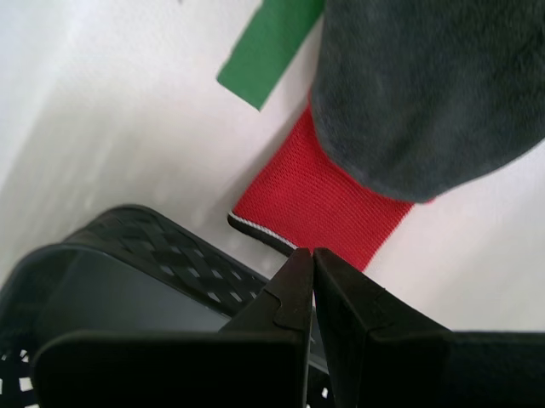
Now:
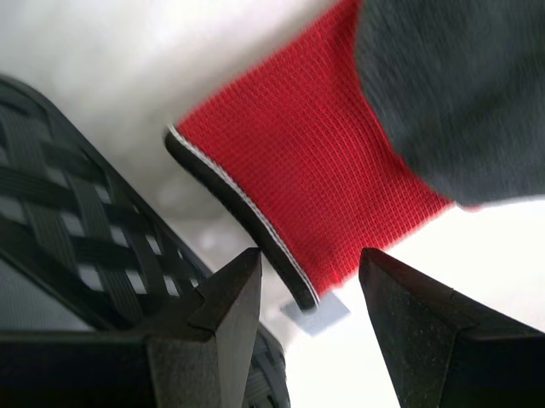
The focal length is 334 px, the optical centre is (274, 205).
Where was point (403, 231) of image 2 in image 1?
[384, 230]
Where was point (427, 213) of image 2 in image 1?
[395, 214]
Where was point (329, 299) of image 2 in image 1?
hidden
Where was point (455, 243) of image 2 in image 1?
[427, 227]
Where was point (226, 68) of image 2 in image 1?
[247, 167]
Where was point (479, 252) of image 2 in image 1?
[447, 228]
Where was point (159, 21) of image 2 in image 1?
[204, 155]
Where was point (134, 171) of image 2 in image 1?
[207, 241]
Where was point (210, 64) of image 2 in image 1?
[237, 168]
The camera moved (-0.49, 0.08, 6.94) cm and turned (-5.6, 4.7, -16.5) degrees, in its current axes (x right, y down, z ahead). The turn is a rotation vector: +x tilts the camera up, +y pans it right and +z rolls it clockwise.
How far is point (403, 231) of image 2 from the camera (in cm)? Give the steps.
Match in image 1: (384, 230)
Lens distortion: small
Without the rotation = (384, 230) rotated by (5.6, -4.7, 16.5) degrees = (347, 223)
Disparity in x = 347 − 403 = -56 px
Pixels from centre = 347 − 274 = 73 px
Depth = (focal length × move right − pixels from centre × move ahead) ÷ disparity = (334 × (-0.49) − 73 × 6.94) ÷ (-56) = (-163.66 − 506.62) ÷ (-56) = -670.28 ÷ (-56) = 12.0 cm
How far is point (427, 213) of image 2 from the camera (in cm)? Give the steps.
Match in image 1: (395, 214)
Lens distortion: small
Without the rotation = (395, 214) rotated by (5.6, -4.7, 16.5) degrees = (362, 211)
Disparity in x = 362 − 427 = -65 px
Pixels from centre = 362 − 274 = 88 px
Depth = (focal length × move right − pixels from centre × move ahead) ÷ disparity = (334 × (-0.49) − 88 × 6.94) ÷ (-65) = (-163.66 − 610.72) ÷ (-65) = -774.38 ÷ (-65) = 11.9 cm
